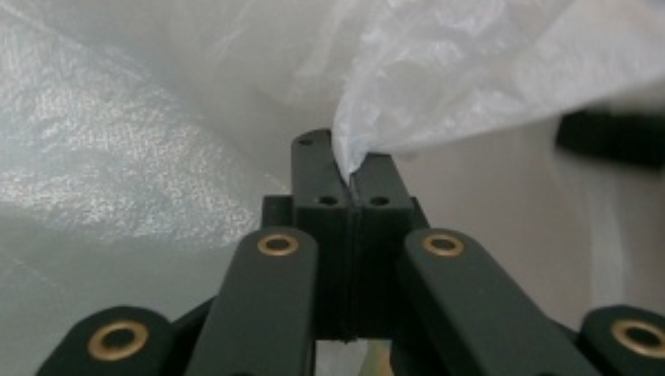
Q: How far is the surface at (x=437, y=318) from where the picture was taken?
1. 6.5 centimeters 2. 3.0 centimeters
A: 1
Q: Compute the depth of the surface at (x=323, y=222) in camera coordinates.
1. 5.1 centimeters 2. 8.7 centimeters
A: 2
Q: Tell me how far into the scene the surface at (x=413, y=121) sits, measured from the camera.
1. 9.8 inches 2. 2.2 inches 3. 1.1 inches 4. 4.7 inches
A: 4
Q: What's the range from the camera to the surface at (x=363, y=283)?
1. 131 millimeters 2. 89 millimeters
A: 2
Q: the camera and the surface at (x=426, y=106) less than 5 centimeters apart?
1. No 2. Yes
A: 1
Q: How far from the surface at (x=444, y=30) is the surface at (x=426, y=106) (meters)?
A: 0.018 meters.
